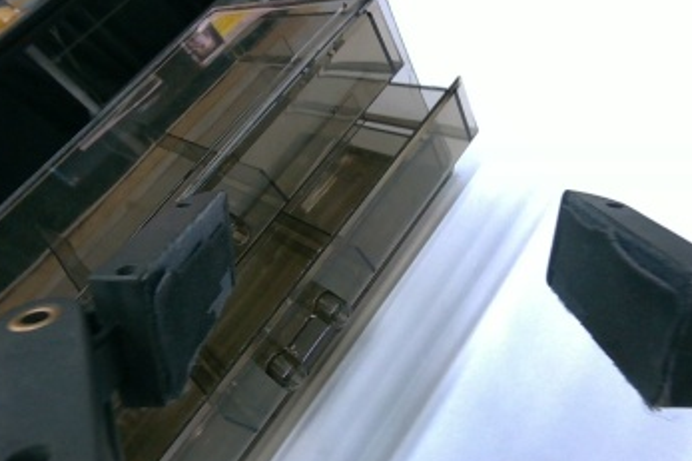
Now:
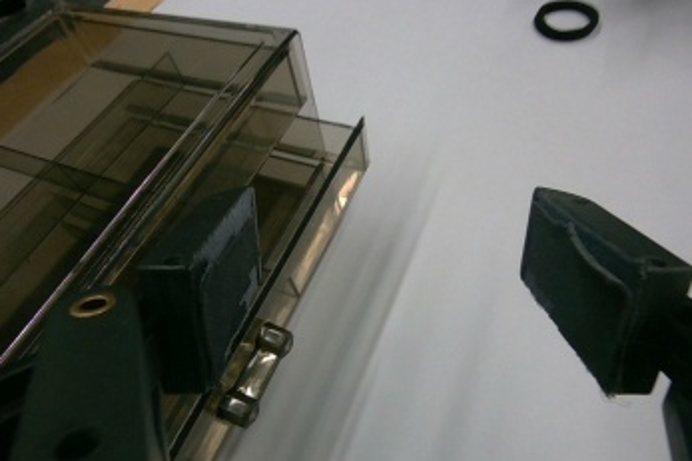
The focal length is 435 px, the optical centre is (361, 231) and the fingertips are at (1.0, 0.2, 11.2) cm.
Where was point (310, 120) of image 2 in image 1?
[409, 87]
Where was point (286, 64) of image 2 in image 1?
[370, 28]
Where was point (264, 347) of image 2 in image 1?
[319, 313]
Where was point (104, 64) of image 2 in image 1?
[247, 57]
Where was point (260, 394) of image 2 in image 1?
[307, 359]
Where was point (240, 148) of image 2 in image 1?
[339, 121]
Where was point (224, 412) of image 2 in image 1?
[271, 370]
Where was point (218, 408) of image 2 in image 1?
[268, 364]
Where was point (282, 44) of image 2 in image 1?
[360, 6]
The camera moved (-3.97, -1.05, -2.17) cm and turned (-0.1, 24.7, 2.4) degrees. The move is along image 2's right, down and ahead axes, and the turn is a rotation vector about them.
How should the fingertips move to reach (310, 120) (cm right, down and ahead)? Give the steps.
Same point in image 1: (409, 87)
Lens distortion: small
Corrected for the turn = (409, 87) rotated by (0.1, -24.7, -2.4) degrees = (210, 81)
Parallax in x = 210 - 310 = -100 px
Pixels from centre = 210 - 361 = -151 px
Depth = (focal length * move right - pixels from centre * move ahead) / parallax = (435 * (-3.97) - (-151) * (-2.17)) / (-100) = (-1726.95 - 327.67) / (-100) = -2054.62 / (-100) = 20.5 cm
Right of the camera = (x - centre x) * depth / focal length = (310 - 361) * 20.5 / 435 = -2.4 cm
Down from the camera = (y - centre y) * depth / focal length = (120 - 231) * 20.5 / 435 = -5.2 cm
Offset = (right, down, depth) - fingertips = (-2.4, -5.2, 20.5) - (1.0, 0.2, 11.2) = (-3.4, -5.4, 9.3) cm
Is that point where the fingertips would close? no
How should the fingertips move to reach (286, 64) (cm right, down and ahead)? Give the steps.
Same point in image 1: (370, 28)
Lens distortion: small
Corrected for the turn = (370, 28) rotated by (0.1, -24.7, -2.4) degrees = (162, 12)
Parallax in x = 162 - 286 = -124 px
Pixels from centre = 162 - 361 = -199 px
Depth = (focal length * move right - pixels from centre * move ahead) / parallax = (435 * (-3.97) - (-199) * (-2.17)) / (-124) = (-1726.95 - 431.83) / (-124) = -2158.78 / (-124) = 17.4 cm
Right of the camera = (x - centre x) * depth / focal length = (286 - 361) * 17.4 / 435 = -3.0 cm
Down from the camera = (y - centre y) * depth / focal length = (64 - 231) * 17.4 / 435 = -6.7 cm
Offset = (right, down, depth) - fingertips = (-3.0, -6.7, 17.4) - (1.0, 0.2, 11.2) = (-4.0, -6.9, 6.2) cm
Is that point where the fingertips would close? no
